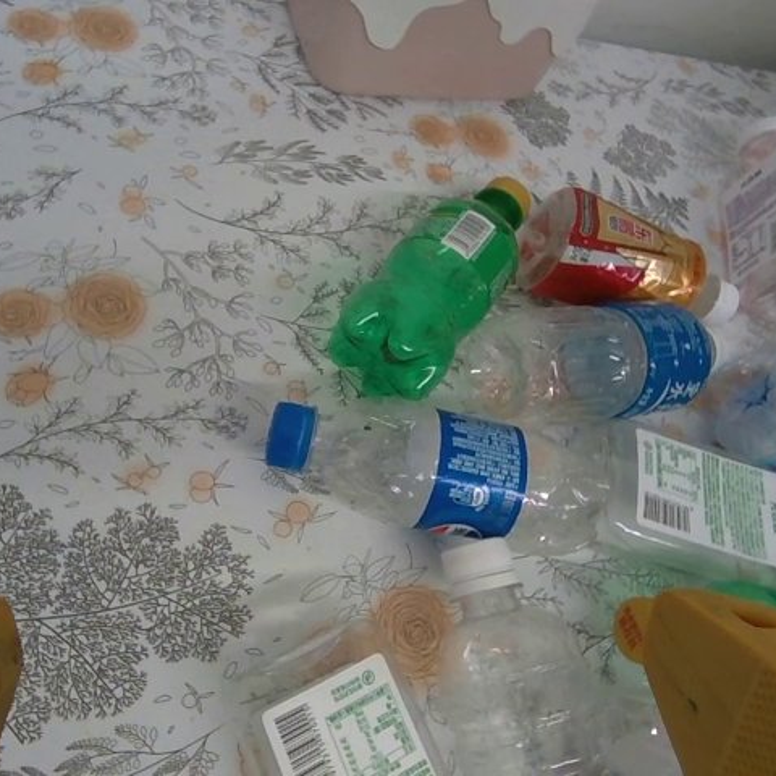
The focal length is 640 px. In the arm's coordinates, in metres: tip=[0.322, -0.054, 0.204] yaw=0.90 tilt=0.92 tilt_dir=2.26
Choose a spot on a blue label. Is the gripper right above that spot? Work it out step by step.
Blue label: pixel (480, 469)
Where the gripper would land: (210, 668)
Gap right in the picture ≈ 0.107 m
Gap up in the picture ≈ 0.078 m
Picture right, in the arm's axes = (cos(yaw), sin(yaw)) = (cos(0.90), sin(0.90)) = (0.622, 0.783)
Picture up, in the arm's axes = (-sin(yaw), cos(yaw)) = (-0.783, 0.622)
Move = gap right × picture right + gap up × picture up = 0.107 × (0.622, 0.783) + 0.078 × (-0.783, 0.622) = (0.005, 0.132) m
Target = tip + move = (0.322, -0.054) + (0.005, 0.132) = (0.327, 0.078) m
Length of the move = √(0.005² + 0.132²) = 0.132 m
Lined up (within 0.02 m)? 0.132 ≥ 0.02, so no
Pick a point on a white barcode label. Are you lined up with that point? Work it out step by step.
White barcode label: pixel (348, 726)
Where the gripper would land: (210, 668)
Gap right in the picture ≈ 0.047 m
Gap up in the picture ≈ -0.021 m
Picture right, in the arm's axes = (cos(yaw), sin(yaw)) = (cos(0.90), sin(0.90)) = (0.622, 0.783)
Picture up, in the arm's axes = (-sin(yaw), cos(yaw)) = (-0.783, 0.622)
Move = gap right × picture right + gap up × picture up = 0.047 × (0.622, 0.783) + (-0.021) × (-0.783, 0.622) = (0.046, 0.024) m
Target = tip + move = (0.322, -0.054) + (0.046, 0.024) = (0.368, -0.030) m
Length of the move = √(0.046² + 0.024²) = 0.052 m
Lined up (within 0.02 m)? 0.052 ≥ 0.02, so no
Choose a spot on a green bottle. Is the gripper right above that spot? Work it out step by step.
Green bottle: pixel (401, 324)
Where the gripper would land: (210, 668)
Gap right in the picture ≈ 0.074 m
Gap up in the picture ≈ 0.146 m
Picture right, in the arm's axes = (cos(yaw), sin(yaw)) = (cos(0.90), sin(0.90)) = (0.622, 0.783)
Picture up, in the arm's axes = (-sin(yaw), cos(yaw)) = (-0.783, 0.622)
Move = gap right × picture right + gap up × picture up = 0.074 × (0.622, 0.783) + 0.146 × (-0.783, 0.622) = (-0.068, 0.149) m
Target = tip + move = (0.322, -0.054) + (-0.068, 0.149) = (0.254, 0.095) m
Length of the move = √((-0.068)² + 0.149²) = 0.164 m
Lined up (within 0.02 m)? 0.164 ≥ 0.02, so no
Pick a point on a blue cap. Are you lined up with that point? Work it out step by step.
Blue cap: pixel (295, 421)
Where the gripper would land: (210, 668)
Gap right in the picture ≈ 0.027 m
Gap up in the picture ≈ 0.099 m
Picture right, in the arm's axes = (cos(yaw), sin(yaw)) = (cos(0.90), sin(0.90)) = (0.622, 0.783)
Picture up, in the arm's axes = (-sin(yaw), cos(yaw)) = (-0.783, 0.622)
Move = gap right × picture right + gap up × picture up = 0.027 × (0.622, 0.783) + 0.099 × (-0.783, 0.622) = (-0.061, 0.083) m
Target = tip + move = (0.322, -0.054) + (-0.061, 0.083) = (0.261, 0.029) m
Length of the move = √((-0.061)² + 0.083²) = 0.103 m
Lined up (within 0.02 m)? 0.103 ≥ 0.02, so no
